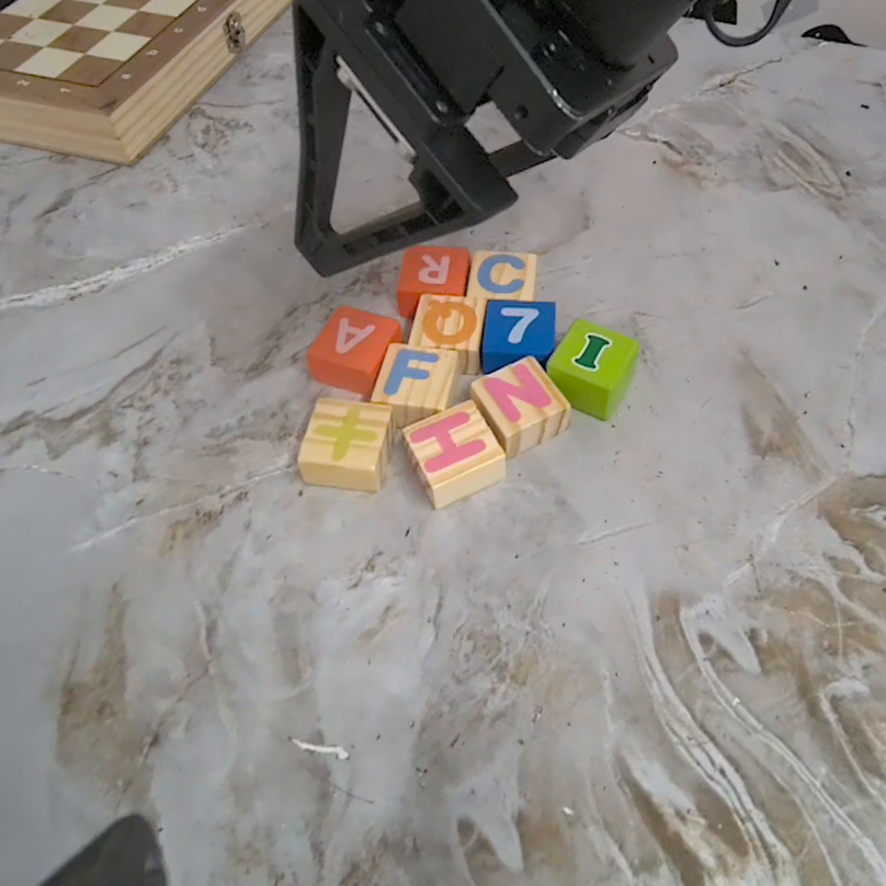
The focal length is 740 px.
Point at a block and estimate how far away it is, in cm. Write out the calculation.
Pixel: (597, 355)
Endpoints: (573, 407), (609, 330)
Span in pixels = √((609 − 573)² + (407 − 330)²) = 85 px
Physical span ≈ 3.3 cm
Distance from the camera = focal length × physical span / span in pixels = 740 × 3.3 / 85 = 28.7 cm
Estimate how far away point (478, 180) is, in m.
0.189
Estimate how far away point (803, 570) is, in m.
0.264
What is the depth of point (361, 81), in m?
0.178
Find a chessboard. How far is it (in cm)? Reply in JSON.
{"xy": [106, 49], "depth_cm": 41.1}
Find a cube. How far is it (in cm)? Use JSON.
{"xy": [348, 351], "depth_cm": 30.1}
